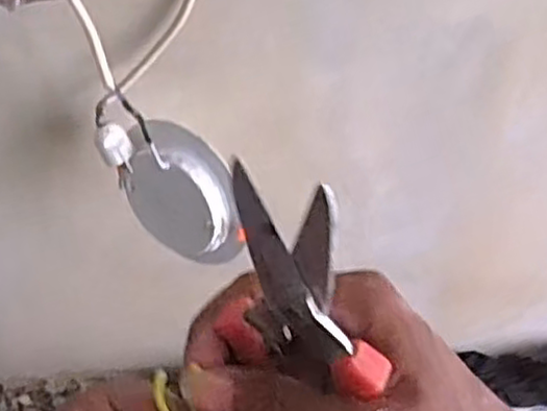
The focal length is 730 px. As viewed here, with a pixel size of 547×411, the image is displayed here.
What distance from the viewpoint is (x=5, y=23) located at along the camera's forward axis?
2.292ft

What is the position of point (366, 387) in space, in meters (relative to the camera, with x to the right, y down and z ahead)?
(0.031, 0.061, 0.245)

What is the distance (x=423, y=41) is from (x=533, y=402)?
87.1 cm

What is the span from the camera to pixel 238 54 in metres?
0.726

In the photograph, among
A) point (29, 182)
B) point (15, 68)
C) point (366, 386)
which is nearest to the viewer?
point (366, 386)

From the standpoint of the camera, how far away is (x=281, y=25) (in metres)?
0.692

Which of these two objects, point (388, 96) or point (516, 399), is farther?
point (516, 399)

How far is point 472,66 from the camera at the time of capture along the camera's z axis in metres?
0.734

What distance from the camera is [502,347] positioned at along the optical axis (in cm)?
128.6

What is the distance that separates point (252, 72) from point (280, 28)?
0.065 meters

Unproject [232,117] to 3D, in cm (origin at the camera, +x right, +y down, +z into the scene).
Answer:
(-4.4, -9.5, 78.5)

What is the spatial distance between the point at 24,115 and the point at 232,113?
228mm

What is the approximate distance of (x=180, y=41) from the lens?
718mm

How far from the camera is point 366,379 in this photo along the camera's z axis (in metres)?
0.245

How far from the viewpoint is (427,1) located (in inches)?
26.50

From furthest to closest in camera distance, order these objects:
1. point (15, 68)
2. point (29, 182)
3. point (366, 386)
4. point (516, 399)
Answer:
point (516, 399), point (29, 182), point (15, 68), point (366, 386)

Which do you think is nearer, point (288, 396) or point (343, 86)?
point (288, 396)

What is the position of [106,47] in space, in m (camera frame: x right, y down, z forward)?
(-0.161, -0.153, 0.706)

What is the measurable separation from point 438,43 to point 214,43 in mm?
219

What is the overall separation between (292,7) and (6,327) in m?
0.822

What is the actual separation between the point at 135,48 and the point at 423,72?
290 millimetres

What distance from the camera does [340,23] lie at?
0.693 m
